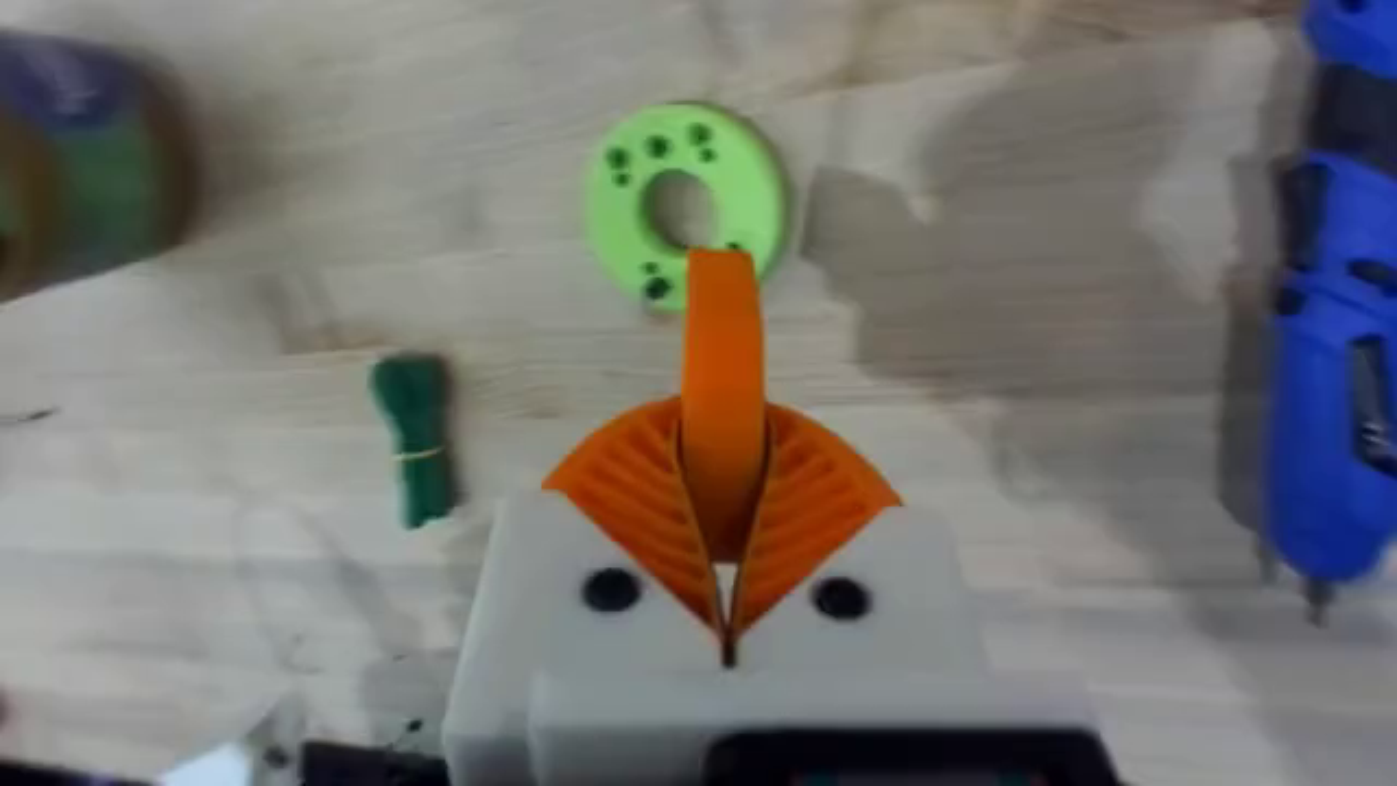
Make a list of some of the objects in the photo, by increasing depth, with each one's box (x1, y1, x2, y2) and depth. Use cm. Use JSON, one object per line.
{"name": "blue power tool", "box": [1266, 0, 1397, 624], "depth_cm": 27.8}
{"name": "lime green plastic ring", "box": [585, 103, 786, 310], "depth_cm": 32.9}
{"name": "green wire bundle", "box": [371, 354, 456, 531], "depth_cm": 42.1}

